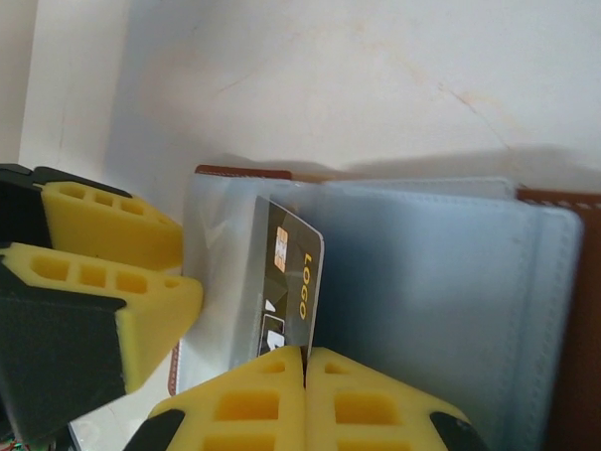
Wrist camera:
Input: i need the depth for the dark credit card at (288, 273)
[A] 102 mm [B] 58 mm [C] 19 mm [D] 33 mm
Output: [A]
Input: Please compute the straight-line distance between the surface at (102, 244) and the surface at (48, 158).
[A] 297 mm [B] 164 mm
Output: [A]
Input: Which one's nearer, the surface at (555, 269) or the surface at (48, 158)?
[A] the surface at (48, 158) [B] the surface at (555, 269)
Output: [B]
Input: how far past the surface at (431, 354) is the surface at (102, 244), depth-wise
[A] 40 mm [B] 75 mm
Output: [B]
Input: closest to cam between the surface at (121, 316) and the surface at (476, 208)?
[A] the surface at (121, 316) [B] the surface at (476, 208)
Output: [B]
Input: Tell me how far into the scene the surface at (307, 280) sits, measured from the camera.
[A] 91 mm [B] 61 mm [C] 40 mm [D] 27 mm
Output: [A]
